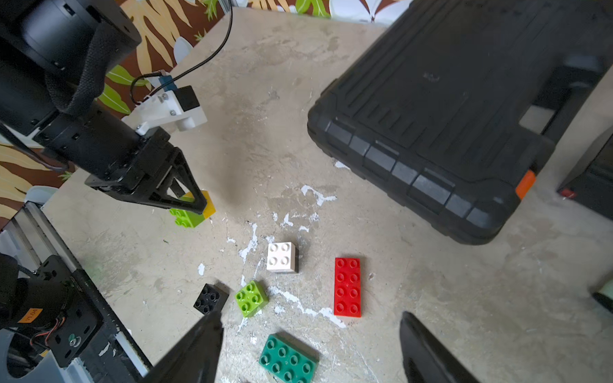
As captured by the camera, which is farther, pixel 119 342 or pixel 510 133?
pixel 119 342

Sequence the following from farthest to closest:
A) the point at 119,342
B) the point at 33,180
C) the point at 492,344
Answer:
1. the point at 33,180
2. the point at 119,342
3. the point at 492,344

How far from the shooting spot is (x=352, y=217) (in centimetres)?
33.8

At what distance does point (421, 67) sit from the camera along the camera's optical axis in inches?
12.95

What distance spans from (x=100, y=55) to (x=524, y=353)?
0.46 m

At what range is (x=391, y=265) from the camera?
299 millimetres

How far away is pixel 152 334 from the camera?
0.33 meters

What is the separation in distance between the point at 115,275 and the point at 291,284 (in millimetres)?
315

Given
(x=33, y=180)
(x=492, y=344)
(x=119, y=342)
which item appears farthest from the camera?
(x=33, y=180)

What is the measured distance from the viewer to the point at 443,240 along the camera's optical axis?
297mm

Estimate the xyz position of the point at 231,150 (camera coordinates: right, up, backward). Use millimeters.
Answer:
(-146, 74, -451)

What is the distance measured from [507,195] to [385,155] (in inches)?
4.91

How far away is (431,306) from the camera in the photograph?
27.0 cm

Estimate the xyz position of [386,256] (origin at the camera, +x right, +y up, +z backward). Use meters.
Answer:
(0.106, -0.080, -0.305)

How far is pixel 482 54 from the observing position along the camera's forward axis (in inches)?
12.35

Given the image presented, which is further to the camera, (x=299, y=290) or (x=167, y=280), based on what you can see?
(x=167, y=280)

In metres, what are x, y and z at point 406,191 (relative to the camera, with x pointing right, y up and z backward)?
(0.120, 0.000, -0.277)

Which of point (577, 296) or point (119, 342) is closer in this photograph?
point (577, 296)

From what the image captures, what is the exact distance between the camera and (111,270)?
39.7cm

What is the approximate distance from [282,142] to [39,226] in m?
0.55

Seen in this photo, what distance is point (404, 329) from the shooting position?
0.09m

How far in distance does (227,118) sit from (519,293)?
534mm

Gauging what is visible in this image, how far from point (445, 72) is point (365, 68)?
10.9 cm
